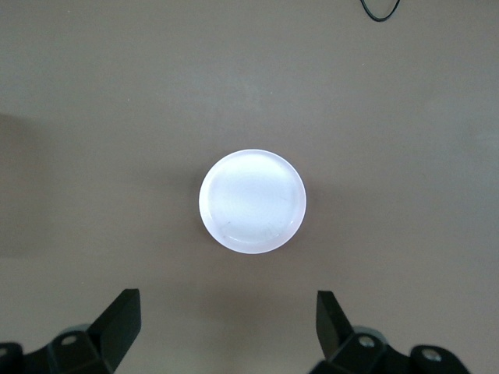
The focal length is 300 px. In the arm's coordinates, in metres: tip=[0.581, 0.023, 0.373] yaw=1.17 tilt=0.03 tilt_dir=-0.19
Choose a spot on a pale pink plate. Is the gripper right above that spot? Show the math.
Pale pink plate: pixel (252, 202)
Spot straight below the gripper: (241, 191)
Gap right in the picture ≈ 0.018 m
Gap up in the picture ≈ -0.020 m
Picture right, in the arm's axes = (cos(yaw), sin(yaw)) = (cos(1.17), sin(1.17)) = (0.390, 0.921)
Picture up, in the arm's axes = (-sin(yaw), cos(yaw)) = (-0.921, 0.390)
Move = gap right × picture right + gap up × picture up = 0.018 × (0.390, 0.921) + (-0.020) × (-0.921, 0.390) = (0.025, 0.009) m
New position = tip + move = (0.581, 0.023) + (0.025, 0.009) = (0.606, 0.032) m
Length of the move = √(0.025² + 0.009²) = 0.027 m
Lined up (within 0.02 m)? 0.027 ≥ 0.02, so no
